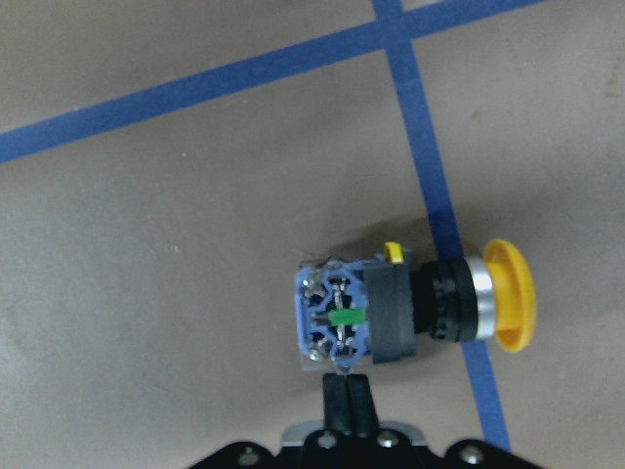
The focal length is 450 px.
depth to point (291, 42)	162 millimetres.
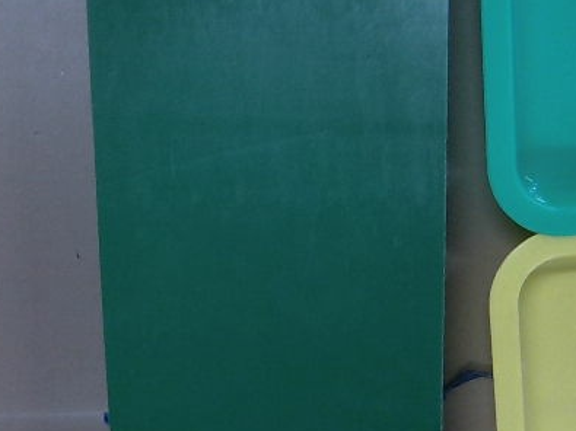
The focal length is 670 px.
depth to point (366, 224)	288 millimetres.
